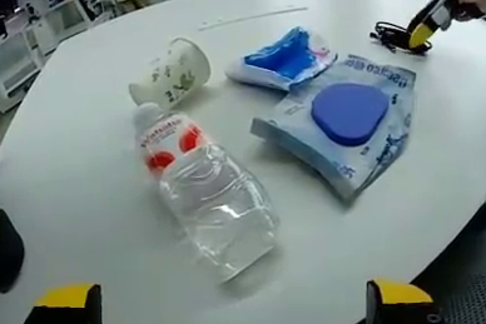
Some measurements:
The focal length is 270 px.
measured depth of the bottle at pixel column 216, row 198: 159 millimeters
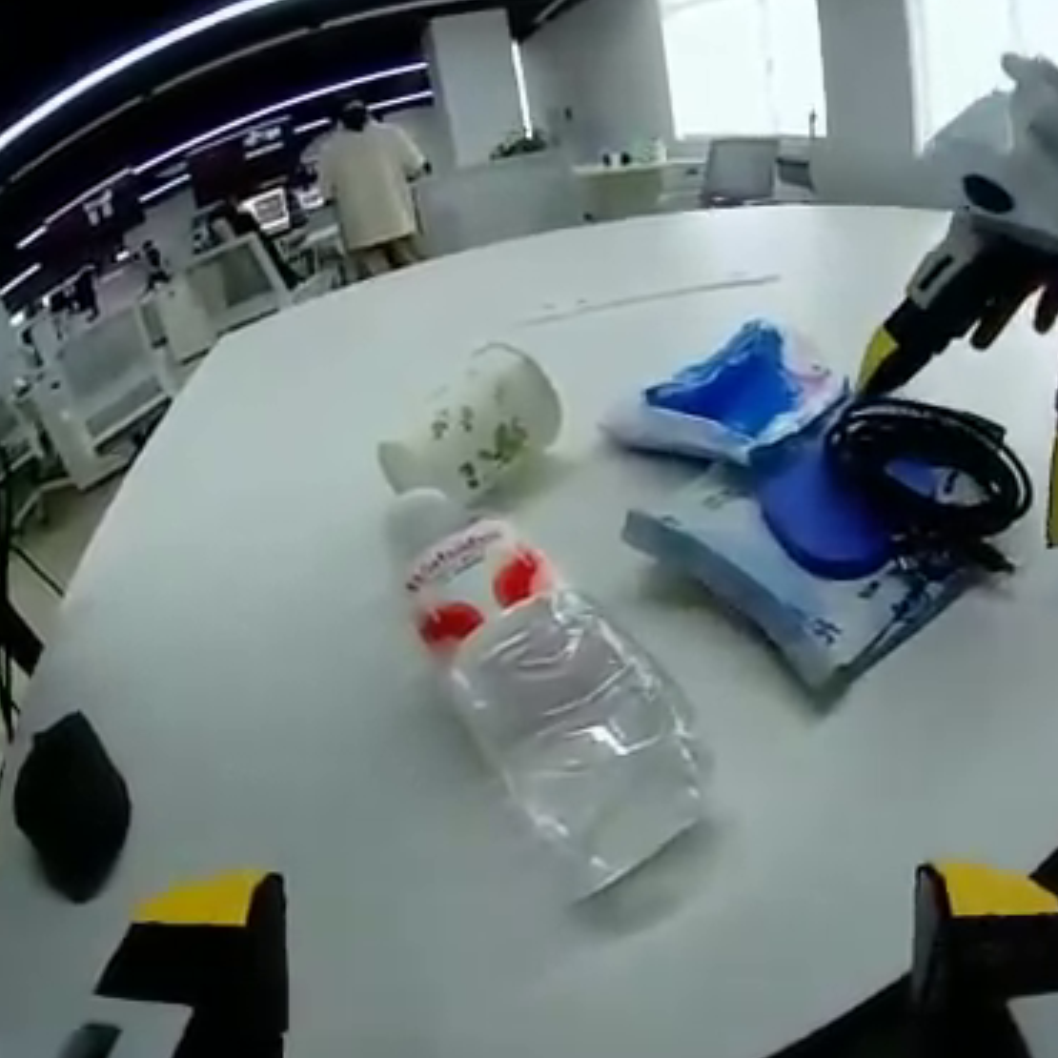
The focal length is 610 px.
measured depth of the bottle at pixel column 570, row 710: 163 millimeters
